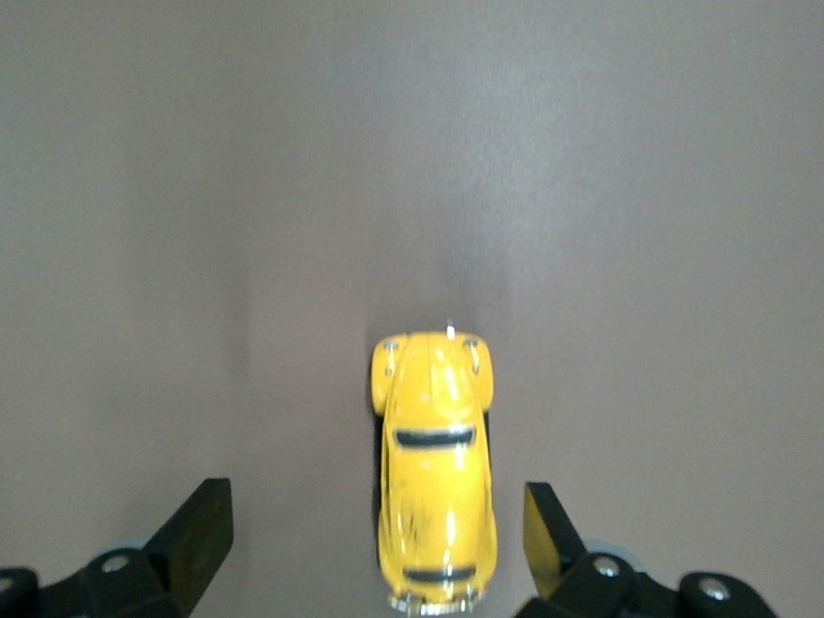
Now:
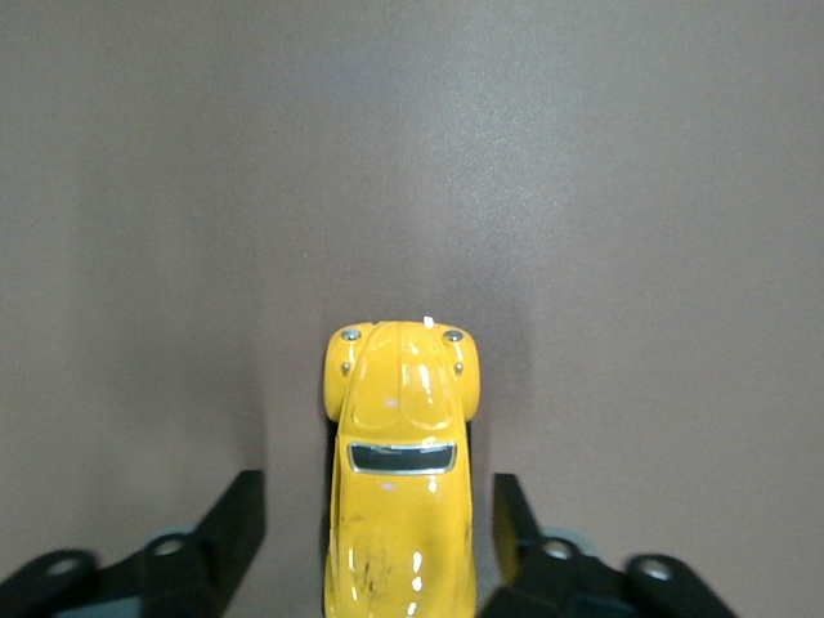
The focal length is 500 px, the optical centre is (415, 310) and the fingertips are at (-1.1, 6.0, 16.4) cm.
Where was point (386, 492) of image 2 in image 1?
[423, 465]
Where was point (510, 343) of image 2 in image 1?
[518, 347]
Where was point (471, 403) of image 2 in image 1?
[487, 395]
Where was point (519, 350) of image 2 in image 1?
[526, 353]
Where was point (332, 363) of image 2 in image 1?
[377, 369]
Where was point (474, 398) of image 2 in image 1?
[489, 391]
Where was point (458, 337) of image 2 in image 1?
[475, 344]
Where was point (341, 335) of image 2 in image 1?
[383, 346]
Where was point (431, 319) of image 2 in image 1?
[453, 329]
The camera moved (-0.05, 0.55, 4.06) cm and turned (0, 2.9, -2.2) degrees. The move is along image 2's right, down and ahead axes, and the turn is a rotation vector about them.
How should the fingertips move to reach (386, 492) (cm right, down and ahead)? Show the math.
In image 1: (423, 465)
Lens distortion: small
Without the rotation = (423, 465) rotated by (0, -2.9, 2.2) degrees = (392, 465)
Shift in y = 465 - 492 = -27 px
Pixels from centre = 465 - 310 = 155 px
Depth = (focal length × move down - pixels from centre × move ahead) / shift = (500 × 0.55 - 155 × 4.06) / (-27) = (275 - 629.3) / (-27) = -354.3 / (-27) = 13.1 cm
Right of the camera = (x - centre x) × depth / focal length = (386 - 415) × 13.1 / 500 = -0.8 cm
Down from the camera = (y - centre y) × depth / focal length = (492 - 310) × 13.1 / 500 = 4.8 cm
Offset = (right, down, depth) - fingertips = (-0.8, 4.8, 13.1) - (-1.1, 6.0, 16.4) = (0.3, -1.2, -3.3) cm
Between the fingers? maybe
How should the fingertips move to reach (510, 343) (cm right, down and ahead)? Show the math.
In image 1: (518, 347)
Lens distortion: small
Without the rotation = (518, 347) rotated by (0, -2.9, 2.2) degrees = (490, 350)
Shift in x = 490 - 510 = -20 px
Pixels from centre = 490 - 415 = 75 px
Depth = (focal length × move right - pixels from centre × move ahead) / shift = (500 × (-0.05) - 75 × 4.06) / (-20) = (-25 - 304.5) / (-20) = -329.5 / (-20) = 16.5 cm
Right of the camera = (x - centre x) × depth / focal length = (510 - 415) × 16.5 / 500 = 3.1 cm
Down from the camera = (y - centre y) × depth / focal length = (343 - 310) × 16.5 / 500 = 1.1 cm
Offset = (right, down, depth) - fingertips = (3.1, 1.1, 16.5) - (-1.1, 6.0, 16.4) = (4.2, -4.9, 0.1) cm
Between the fingers? no
